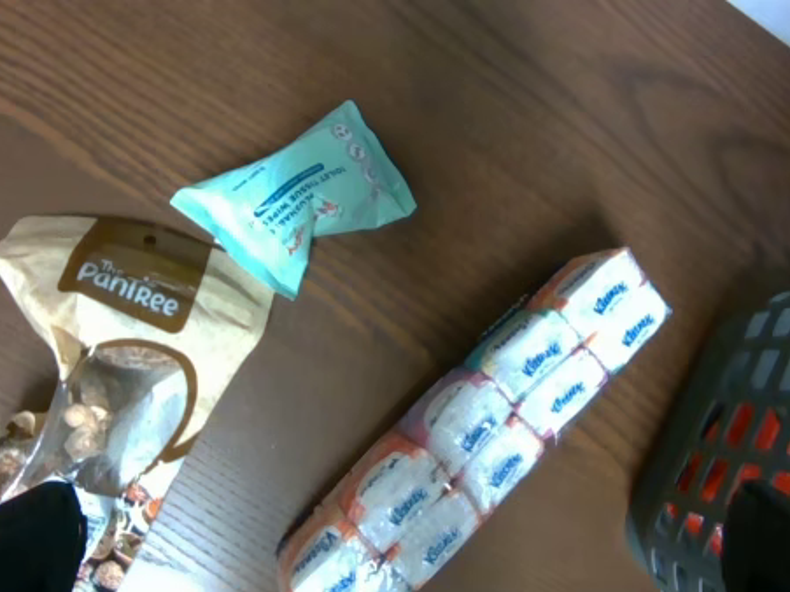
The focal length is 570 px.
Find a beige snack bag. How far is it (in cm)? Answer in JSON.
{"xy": [144, 307], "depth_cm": 31.0}
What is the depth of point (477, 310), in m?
0.383
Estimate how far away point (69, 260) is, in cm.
30.6
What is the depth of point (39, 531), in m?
0.087
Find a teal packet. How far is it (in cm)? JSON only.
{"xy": [323, 190], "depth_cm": 32.6}
